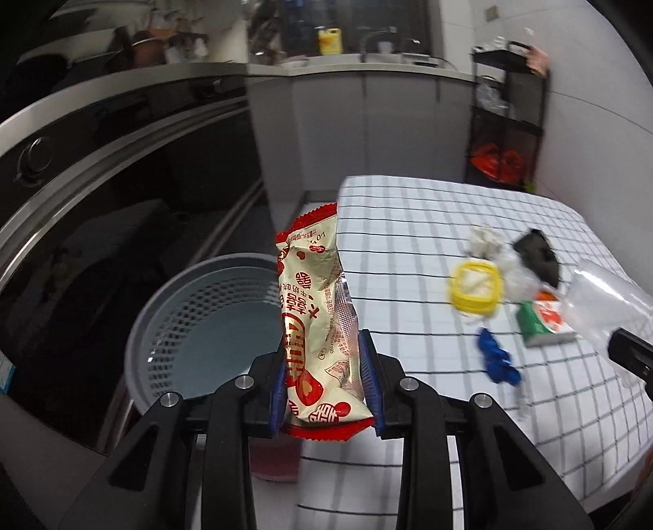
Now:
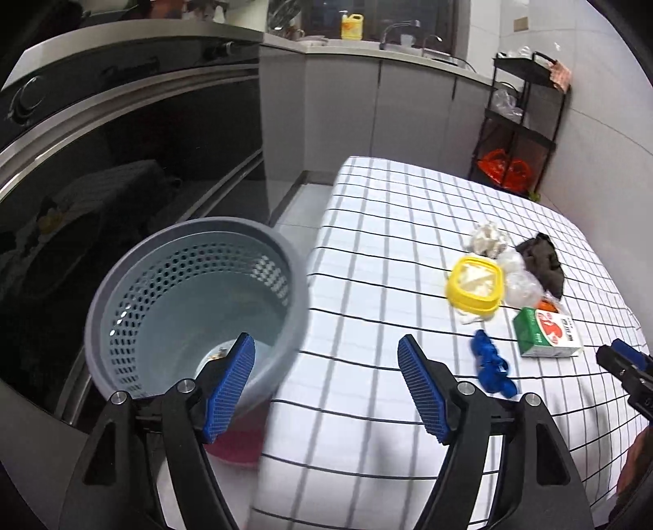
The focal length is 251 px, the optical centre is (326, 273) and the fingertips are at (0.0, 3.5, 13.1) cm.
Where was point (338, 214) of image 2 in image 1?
[344, 237]
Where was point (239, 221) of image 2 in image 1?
[252, 256]
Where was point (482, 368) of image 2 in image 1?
[488, 362]
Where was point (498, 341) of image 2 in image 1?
[501, 336]
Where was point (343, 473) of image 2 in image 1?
[375, 465]
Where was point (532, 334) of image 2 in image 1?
[532, 325]
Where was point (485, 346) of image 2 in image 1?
[486, 342]
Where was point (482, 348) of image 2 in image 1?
[485, 345]
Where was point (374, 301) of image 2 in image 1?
[386, 315]
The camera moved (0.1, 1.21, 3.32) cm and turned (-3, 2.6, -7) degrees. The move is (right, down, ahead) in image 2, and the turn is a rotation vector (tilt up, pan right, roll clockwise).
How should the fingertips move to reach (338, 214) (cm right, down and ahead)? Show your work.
Same point in image 1: (344, 237)
Lens distortion: too large to triangulate
Depth by eye ≈ 36.3 cm
Right of the camera ≈ 1.7 cm
Down from the camera ≈ -8.7 cm
Offset = (right, down, depth) − fingertips = (1.7, -8.7, 36.3) − (0.0, 3.5, 13.1) = (1.7, -12.2, 23.2) cm
Between the fingers? no
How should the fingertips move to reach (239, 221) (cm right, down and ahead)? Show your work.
Same point in image 1: (252, 256)
Lens distortion: too large to triangulate
Depth by eye ≈ 30.0 cm
Right of the camera ≈ -11.1 cm
Down from the camera ≈ -6.6 cm
Offset = (right, down, depth) − fingertips = (-11.1, -6.6, 30.0) − (0.0, 3.5, 13.1) = (-11.1, -10.1, 16.9) cm
Between the fingers? no
